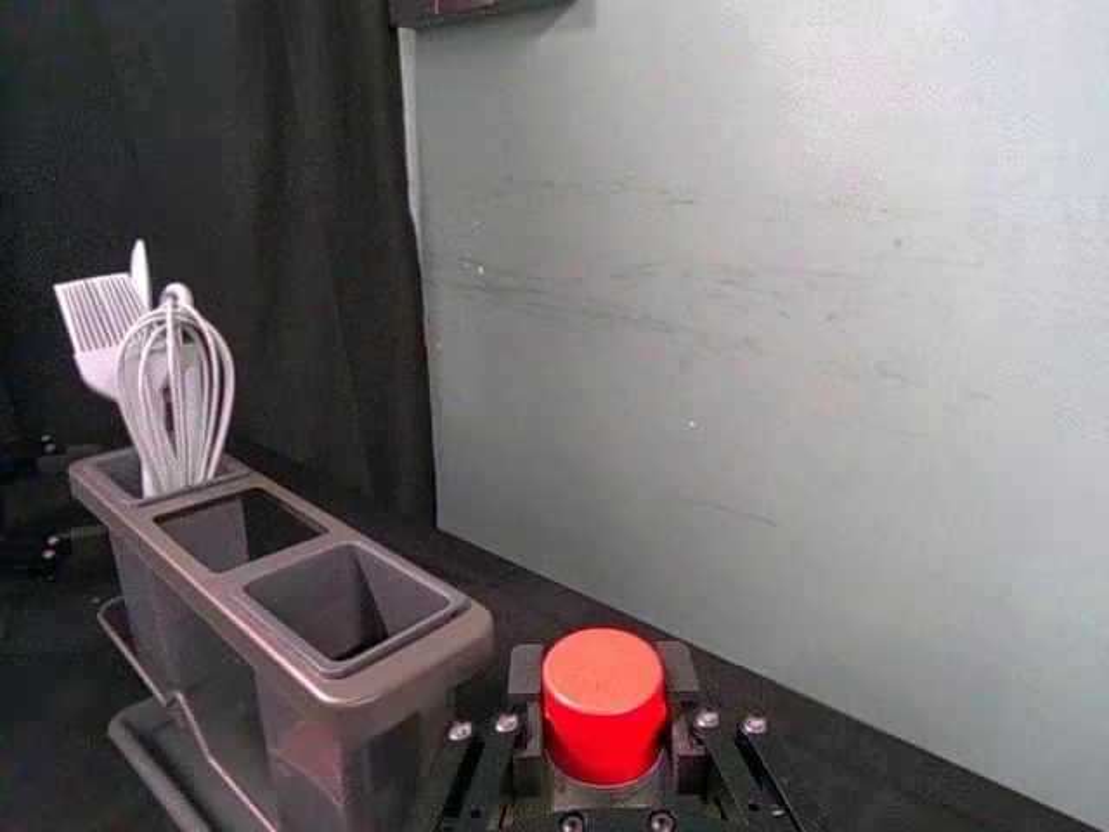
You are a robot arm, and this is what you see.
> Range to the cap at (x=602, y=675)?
Estimated at 140 mm.
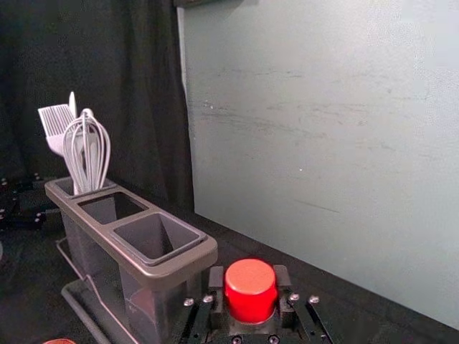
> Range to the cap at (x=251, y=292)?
Estimated at 132 mm.
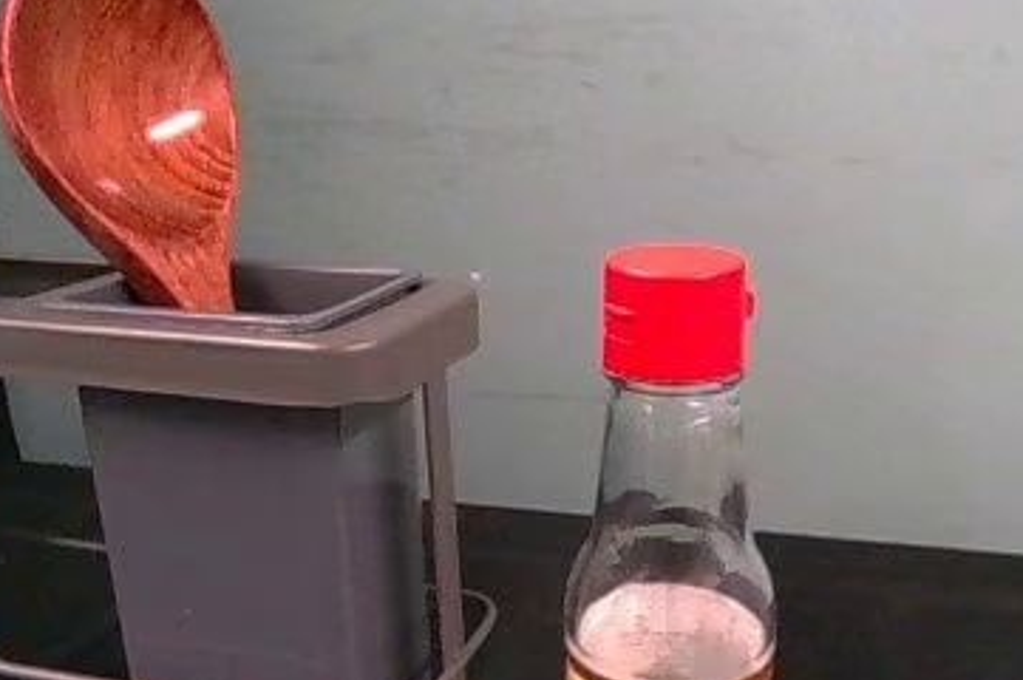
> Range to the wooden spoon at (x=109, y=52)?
Estimated at 242 mm.
